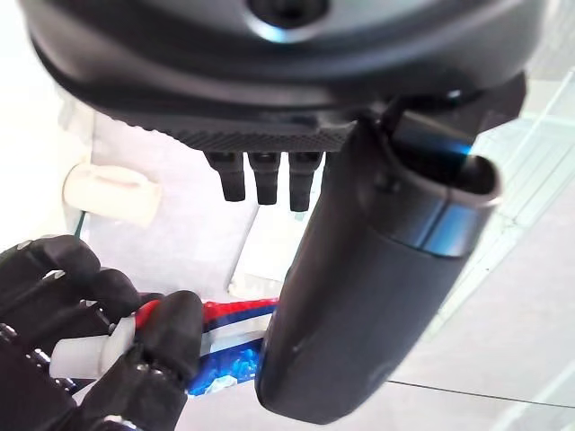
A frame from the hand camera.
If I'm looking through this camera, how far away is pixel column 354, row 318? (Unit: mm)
It's 59 mm away.
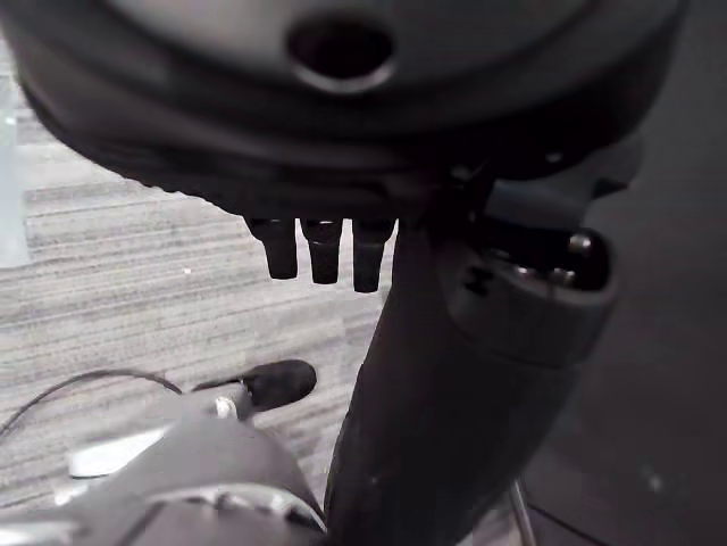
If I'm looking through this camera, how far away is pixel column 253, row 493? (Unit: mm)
It's 124 mm away.
